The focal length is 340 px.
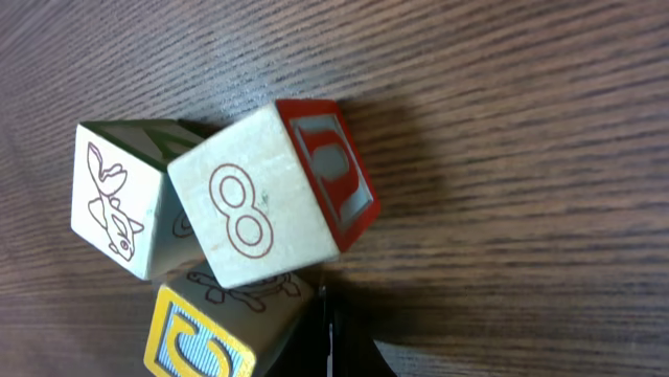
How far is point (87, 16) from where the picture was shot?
0.366 ft

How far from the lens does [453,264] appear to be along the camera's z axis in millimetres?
81

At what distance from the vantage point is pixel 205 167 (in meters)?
0.066

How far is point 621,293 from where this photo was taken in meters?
0.069

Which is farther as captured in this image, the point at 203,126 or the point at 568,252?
the point at 203,126

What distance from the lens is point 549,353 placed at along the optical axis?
0.077m

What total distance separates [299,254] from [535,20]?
0.063 m

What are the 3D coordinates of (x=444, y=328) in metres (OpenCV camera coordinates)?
(0.029, 0.035, 0.085)

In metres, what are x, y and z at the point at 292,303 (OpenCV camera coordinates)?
(-0.010, 0.030, 0.088)

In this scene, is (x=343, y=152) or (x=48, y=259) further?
(x=48, y=259)

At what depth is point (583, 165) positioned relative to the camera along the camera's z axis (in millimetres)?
67

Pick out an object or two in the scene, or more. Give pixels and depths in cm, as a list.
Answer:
- rabbit-picture cube (116, 204): 7.9 cm
- yellow-faced cube (210, 330): 7.5 cm

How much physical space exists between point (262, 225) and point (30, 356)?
0.210 meters

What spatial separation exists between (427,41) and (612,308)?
68 mm

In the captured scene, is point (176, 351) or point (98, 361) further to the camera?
point (98, 361)

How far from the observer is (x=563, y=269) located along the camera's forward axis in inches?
2.83

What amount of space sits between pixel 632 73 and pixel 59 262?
0.676 feet

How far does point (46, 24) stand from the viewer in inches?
4.74
